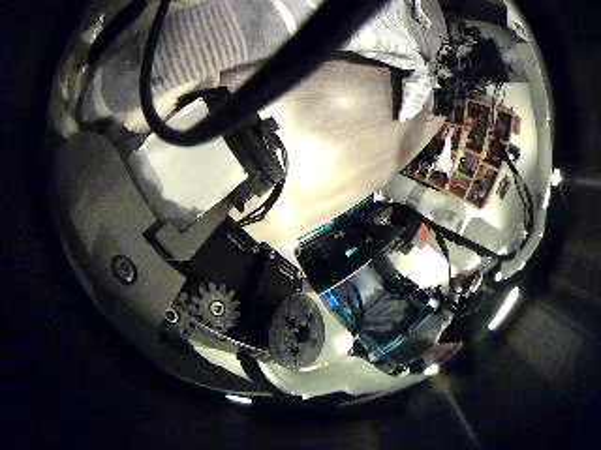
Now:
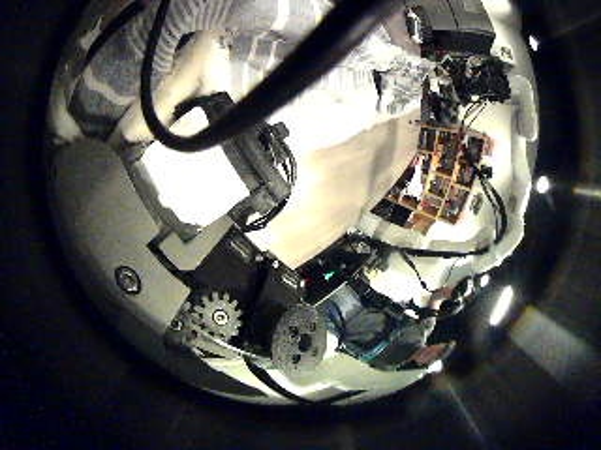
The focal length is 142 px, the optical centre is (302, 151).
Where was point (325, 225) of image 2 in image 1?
[348, 173]
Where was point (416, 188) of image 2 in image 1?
[446, 163]
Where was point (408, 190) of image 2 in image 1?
[438, 165]
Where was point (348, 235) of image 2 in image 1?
[374, 203]
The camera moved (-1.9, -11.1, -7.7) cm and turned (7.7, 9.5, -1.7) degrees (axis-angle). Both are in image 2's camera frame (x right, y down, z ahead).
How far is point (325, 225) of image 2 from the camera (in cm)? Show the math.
In image 1: (348, 173)
Lens distortion: too large to triangulate
Depth ≈ 32.7 cm
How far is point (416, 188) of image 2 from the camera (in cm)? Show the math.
In image 1: (446, 163)
Lens distortion: too large to triangulate
Depth ≈ 136.1 cm
